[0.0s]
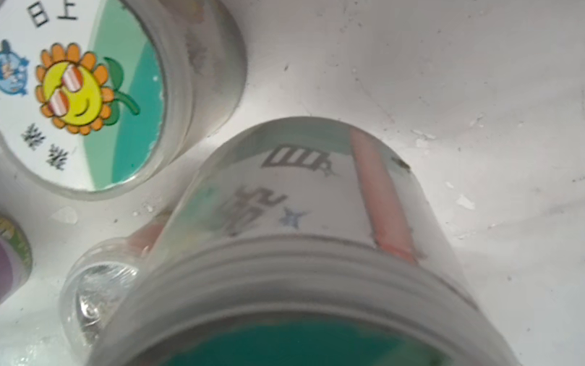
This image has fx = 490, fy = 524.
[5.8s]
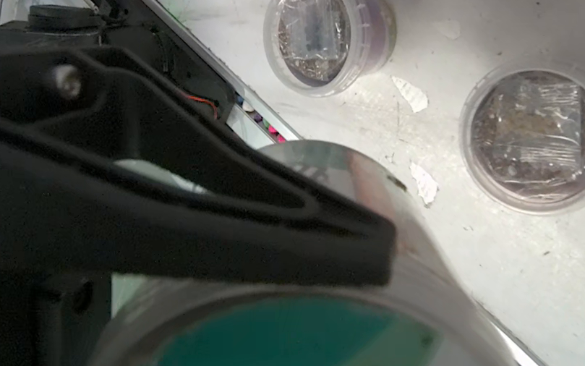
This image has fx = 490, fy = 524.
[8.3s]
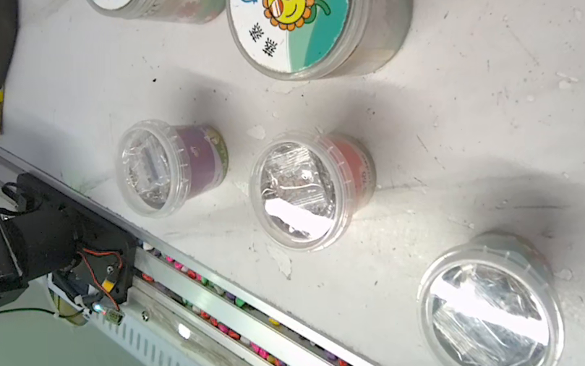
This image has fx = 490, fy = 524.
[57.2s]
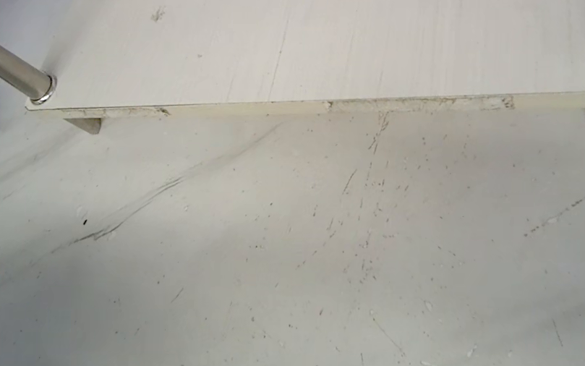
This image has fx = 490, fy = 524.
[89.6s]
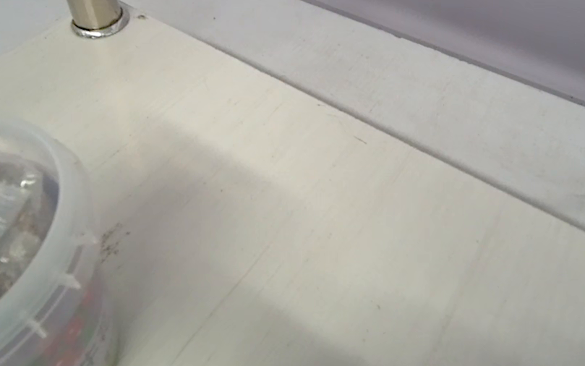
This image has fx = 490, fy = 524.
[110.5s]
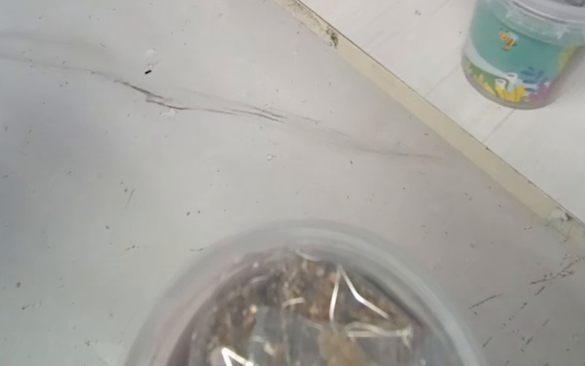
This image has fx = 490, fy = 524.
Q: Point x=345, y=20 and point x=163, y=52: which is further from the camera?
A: Point x=163, y=52
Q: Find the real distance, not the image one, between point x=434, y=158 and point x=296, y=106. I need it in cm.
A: Roughly 9.4 centimeters
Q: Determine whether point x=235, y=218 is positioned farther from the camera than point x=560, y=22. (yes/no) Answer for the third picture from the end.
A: Yes
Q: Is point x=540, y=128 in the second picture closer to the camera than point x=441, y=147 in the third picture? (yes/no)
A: Yes
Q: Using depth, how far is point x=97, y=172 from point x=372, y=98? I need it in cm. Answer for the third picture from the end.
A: Roughly 29.9 centimeters
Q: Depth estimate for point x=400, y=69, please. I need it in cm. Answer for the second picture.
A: Roughly 32.0 centimeters
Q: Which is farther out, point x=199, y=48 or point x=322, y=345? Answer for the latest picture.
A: Point x=199, y=48
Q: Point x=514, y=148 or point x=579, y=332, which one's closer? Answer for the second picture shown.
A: Point x=514, y=148
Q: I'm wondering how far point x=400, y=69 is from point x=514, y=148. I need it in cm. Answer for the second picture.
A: Roughly 10.9 centimeters
